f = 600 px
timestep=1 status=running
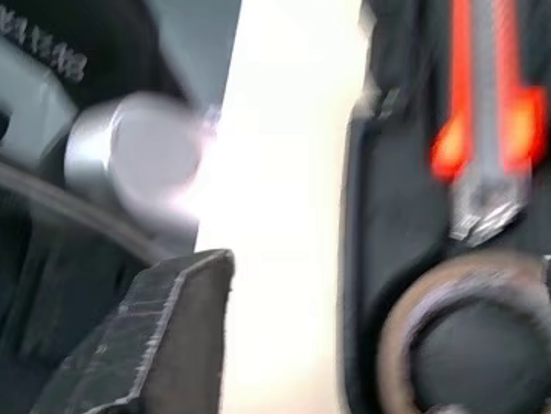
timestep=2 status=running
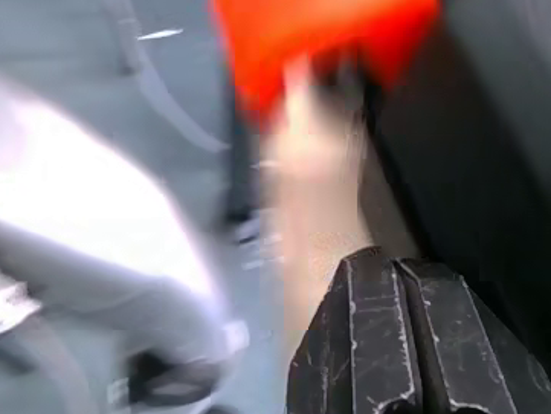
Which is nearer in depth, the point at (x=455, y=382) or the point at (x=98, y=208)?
The point at (x=455, y=382)
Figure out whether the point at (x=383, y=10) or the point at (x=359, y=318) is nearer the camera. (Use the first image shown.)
The point at (x=359, y=318)
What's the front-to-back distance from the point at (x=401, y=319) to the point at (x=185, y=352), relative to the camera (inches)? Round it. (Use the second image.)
16 inches
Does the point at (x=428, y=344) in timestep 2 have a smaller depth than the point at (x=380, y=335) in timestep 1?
Yes
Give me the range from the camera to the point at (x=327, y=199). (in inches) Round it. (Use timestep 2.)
5 inches
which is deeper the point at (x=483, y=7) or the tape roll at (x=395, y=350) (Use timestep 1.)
The point at (x=483, y=7)
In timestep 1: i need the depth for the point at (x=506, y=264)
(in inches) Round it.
6 inches
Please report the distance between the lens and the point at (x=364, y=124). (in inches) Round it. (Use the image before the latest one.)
7 inches
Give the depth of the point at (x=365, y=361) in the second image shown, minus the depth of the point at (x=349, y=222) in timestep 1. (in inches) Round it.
-4 inches
